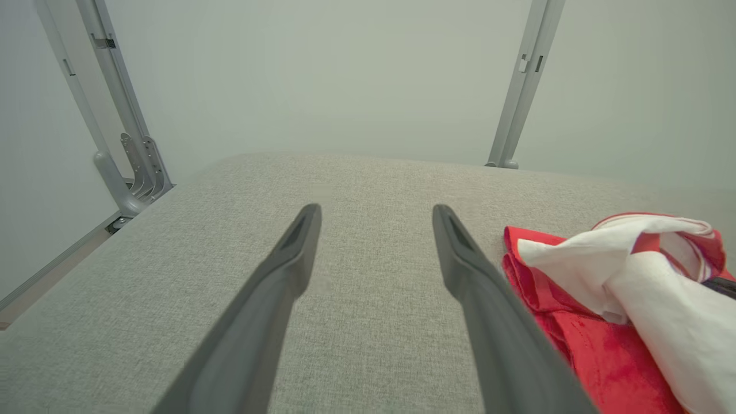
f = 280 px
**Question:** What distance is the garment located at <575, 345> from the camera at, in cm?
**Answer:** 17.6 centimeters

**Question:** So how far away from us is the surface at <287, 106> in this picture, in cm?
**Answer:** 72.5 centimeters

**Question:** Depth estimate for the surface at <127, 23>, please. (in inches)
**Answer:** 25.5 inches

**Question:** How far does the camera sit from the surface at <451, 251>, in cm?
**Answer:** 8.8 centimeters

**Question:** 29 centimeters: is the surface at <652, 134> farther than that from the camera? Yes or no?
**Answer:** yes

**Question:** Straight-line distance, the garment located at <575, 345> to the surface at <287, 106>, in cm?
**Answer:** 72.7 centimeters

